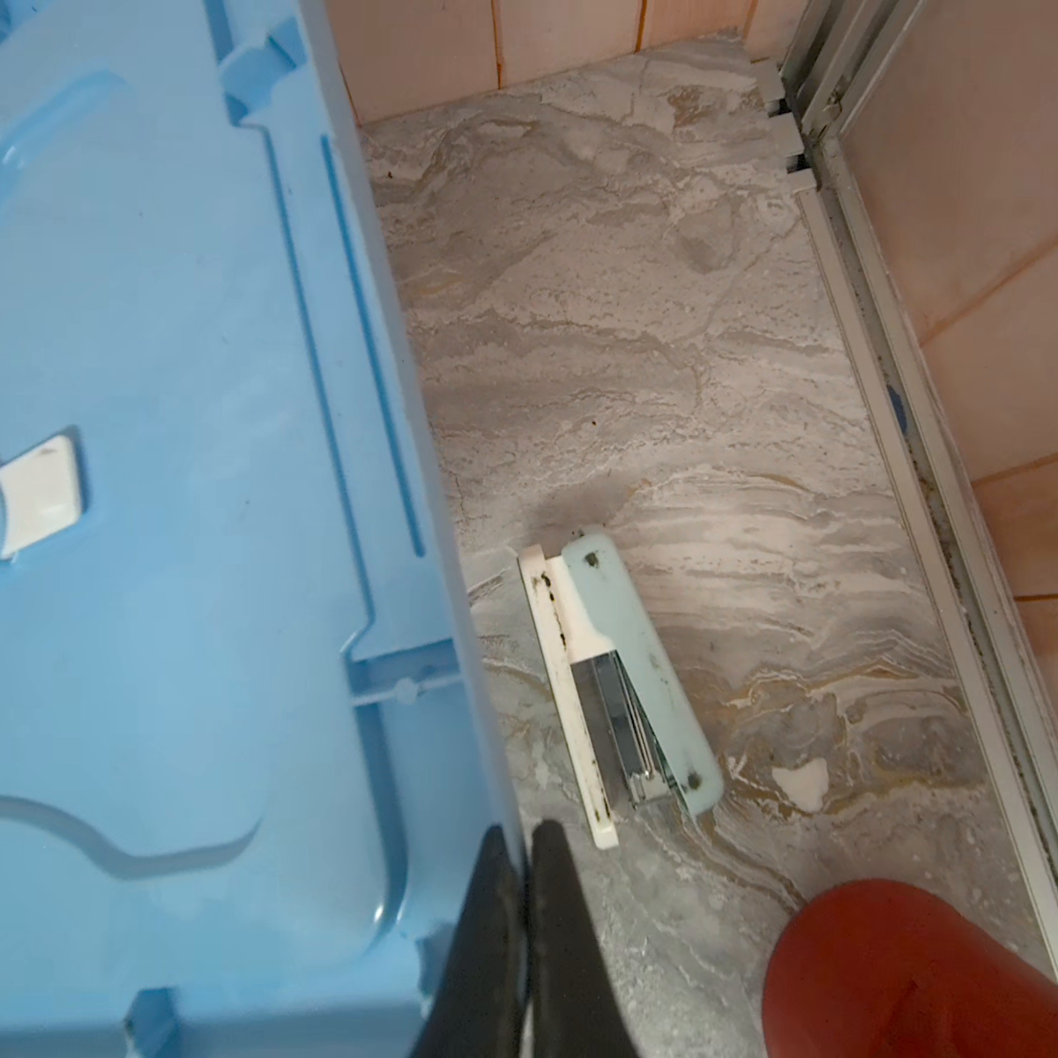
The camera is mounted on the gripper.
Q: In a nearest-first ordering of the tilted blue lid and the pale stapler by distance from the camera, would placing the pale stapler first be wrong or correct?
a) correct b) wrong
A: b
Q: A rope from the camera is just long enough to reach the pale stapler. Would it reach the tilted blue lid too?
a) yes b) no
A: a
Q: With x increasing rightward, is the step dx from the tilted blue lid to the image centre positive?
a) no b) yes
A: b
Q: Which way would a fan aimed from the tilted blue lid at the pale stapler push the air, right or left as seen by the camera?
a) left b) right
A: b
